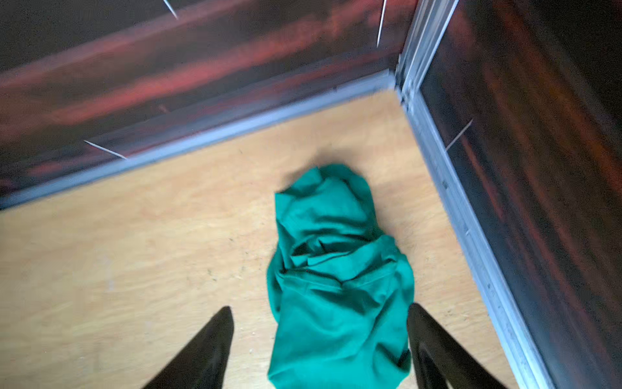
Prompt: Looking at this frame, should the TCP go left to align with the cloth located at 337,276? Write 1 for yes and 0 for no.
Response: 0

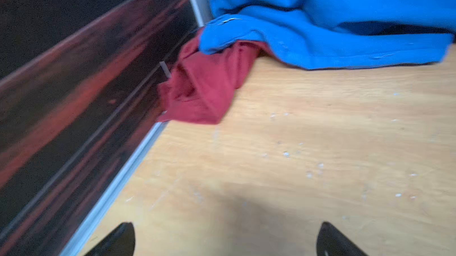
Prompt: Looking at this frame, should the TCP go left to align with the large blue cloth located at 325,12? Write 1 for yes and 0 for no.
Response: 0

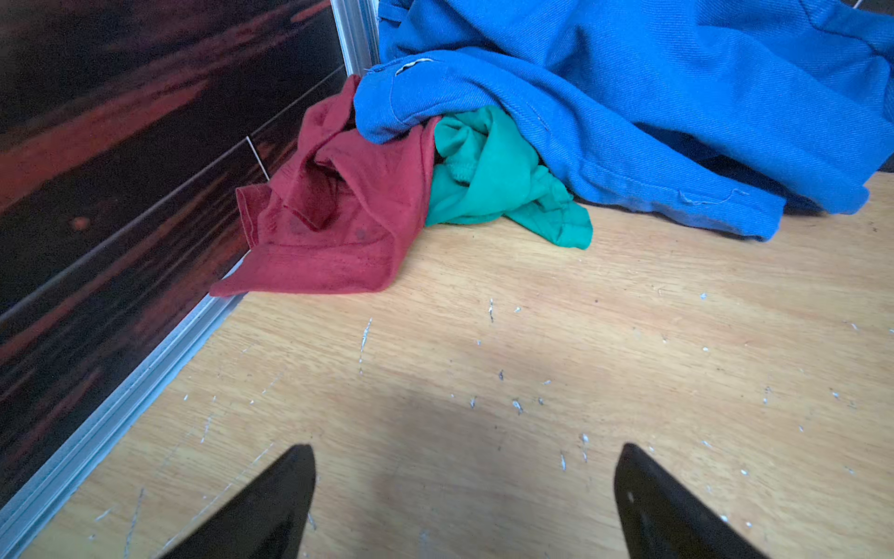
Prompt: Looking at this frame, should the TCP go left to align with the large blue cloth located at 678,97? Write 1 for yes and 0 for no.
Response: 0

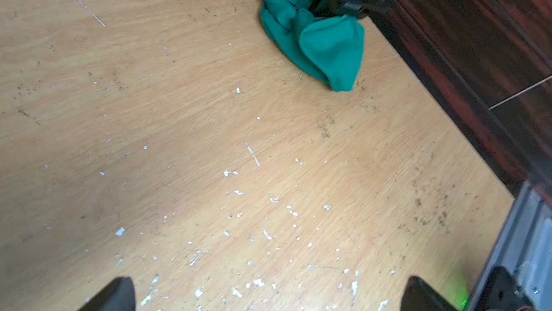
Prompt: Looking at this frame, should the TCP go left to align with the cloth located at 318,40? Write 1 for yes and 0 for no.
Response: 0

